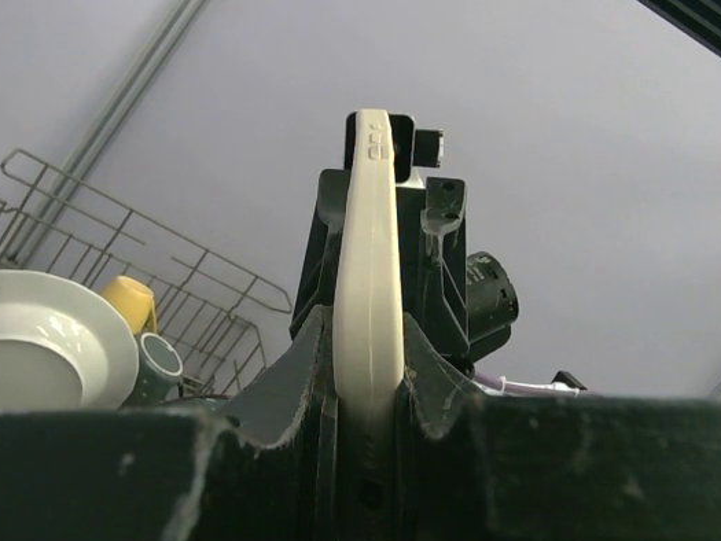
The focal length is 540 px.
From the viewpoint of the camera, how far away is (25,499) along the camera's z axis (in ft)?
0.104

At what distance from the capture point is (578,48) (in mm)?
800

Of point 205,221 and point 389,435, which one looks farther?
point 205,221

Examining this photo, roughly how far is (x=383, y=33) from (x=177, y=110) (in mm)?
364

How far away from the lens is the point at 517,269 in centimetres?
83.9

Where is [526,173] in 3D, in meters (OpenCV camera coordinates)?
(0.258, -0.150, 0.825)

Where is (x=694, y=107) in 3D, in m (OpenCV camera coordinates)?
(0.502, -0.245, 0.782)

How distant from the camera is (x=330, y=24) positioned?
0.854m

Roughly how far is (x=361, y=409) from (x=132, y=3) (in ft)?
2.951

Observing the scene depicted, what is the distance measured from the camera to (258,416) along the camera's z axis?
78mm

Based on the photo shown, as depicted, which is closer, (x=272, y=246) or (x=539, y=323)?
(x=539, y=323)

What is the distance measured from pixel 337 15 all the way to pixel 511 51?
0.282m

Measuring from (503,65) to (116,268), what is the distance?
726 millimetres

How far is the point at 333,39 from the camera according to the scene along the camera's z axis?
2.806 feet

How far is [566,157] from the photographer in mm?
814

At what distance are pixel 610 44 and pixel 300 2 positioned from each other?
19.31 inches

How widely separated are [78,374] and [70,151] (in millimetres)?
544

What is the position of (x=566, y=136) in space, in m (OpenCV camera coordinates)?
(0.317, -0.206, 0.812)

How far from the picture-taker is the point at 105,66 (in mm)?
846

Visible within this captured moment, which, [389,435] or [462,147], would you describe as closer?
[389,435]

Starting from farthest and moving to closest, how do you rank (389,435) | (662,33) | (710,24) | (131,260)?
(710,24) > (131,260) > (662,33) > (389,435)

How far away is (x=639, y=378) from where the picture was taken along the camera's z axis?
81.7 centimetres

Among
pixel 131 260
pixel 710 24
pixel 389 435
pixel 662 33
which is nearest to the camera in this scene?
pixel 389 435
